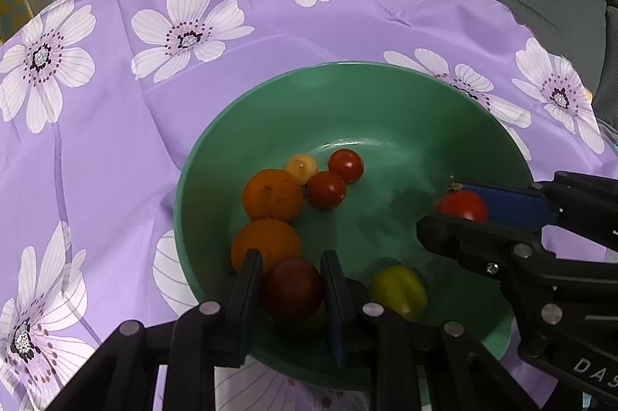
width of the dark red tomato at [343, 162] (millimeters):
28
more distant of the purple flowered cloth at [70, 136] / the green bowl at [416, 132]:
purple flowered cloth
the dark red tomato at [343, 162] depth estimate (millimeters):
202
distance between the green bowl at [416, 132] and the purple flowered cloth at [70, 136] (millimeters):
469
